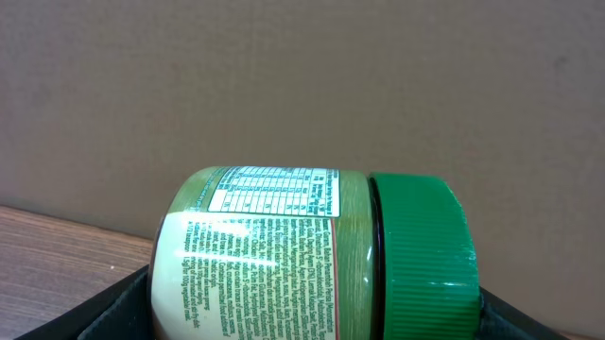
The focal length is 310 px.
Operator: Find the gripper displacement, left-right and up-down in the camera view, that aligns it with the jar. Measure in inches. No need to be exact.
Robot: 0 to the right / 1 up
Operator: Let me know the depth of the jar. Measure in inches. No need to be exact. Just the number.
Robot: 3
